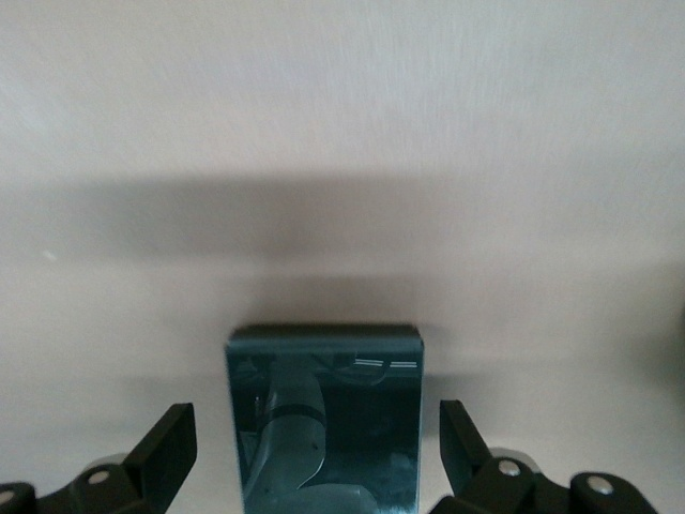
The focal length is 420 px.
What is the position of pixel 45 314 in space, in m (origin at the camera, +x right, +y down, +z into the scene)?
(-0.115, 0.021, 0.158)

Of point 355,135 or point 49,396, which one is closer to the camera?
point 355,135

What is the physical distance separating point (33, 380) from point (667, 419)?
0.836ft

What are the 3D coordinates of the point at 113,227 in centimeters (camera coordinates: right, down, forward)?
(-8.4, -1.1, 14.9)

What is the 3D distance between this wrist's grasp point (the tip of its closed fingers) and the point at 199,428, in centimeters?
5.0

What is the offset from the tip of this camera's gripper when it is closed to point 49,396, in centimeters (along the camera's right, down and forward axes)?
(-11.0, -0.3, 0.4)

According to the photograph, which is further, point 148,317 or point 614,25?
point 148,317

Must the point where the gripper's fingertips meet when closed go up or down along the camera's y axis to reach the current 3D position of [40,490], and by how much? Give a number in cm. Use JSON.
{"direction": "down", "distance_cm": 4.1}

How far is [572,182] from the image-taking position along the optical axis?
0.141m

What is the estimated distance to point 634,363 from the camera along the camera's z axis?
15.8 cm

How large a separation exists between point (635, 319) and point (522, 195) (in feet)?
0.216

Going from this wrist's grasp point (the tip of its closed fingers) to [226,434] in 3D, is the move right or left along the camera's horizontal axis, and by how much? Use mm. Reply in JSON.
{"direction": "left", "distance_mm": 38}

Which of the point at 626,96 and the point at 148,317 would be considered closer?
the point at 626,96

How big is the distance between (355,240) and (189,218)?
60 mm

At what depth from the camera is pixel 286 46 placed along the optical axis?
132 millimetres

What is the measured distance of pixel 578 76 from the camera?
133mm

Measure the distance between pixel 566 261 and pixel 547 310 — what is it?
0.019 m

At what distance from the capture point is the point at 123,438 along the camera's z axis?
6.76 inches

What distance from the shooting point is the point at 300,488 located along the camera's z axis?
0.480 feet

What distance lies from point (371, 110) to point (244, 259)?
68 millimetres

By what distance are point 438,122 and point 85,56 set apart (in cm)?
11.8

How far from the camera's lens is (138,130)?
14.0 cm

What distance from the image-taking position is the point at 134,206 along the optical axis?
0.147 meters

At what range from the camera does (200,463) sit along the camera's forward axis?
174 mm

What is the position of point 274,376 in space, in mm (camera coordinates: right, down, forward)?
(-24, 40, 140)
